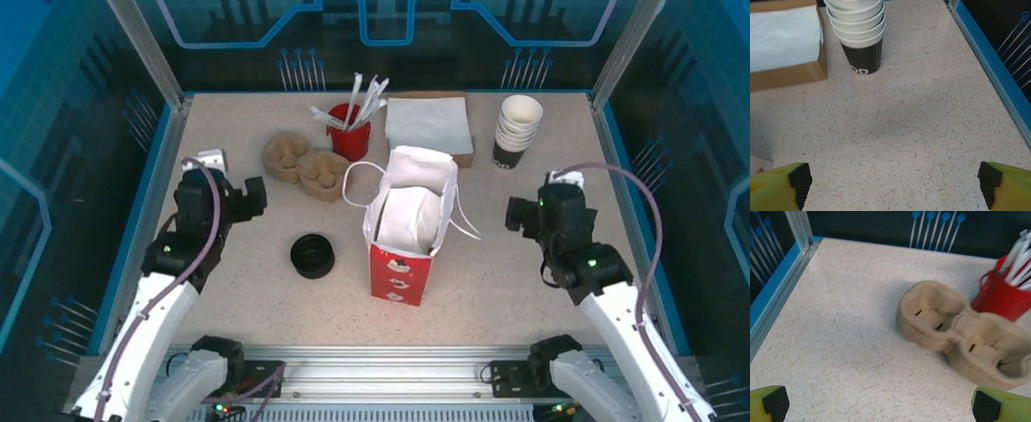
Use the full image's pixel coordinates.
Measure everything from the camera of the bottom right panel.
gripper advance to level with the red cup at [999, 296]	25 cm
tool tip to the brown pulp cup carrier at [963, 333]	24 cm
